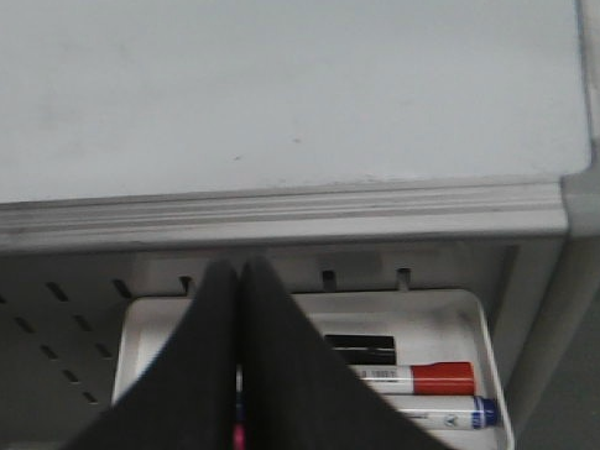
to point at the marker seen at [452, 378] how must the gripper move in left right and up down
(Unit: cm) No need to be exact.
11 centimetres to the right; 16 centimetres down
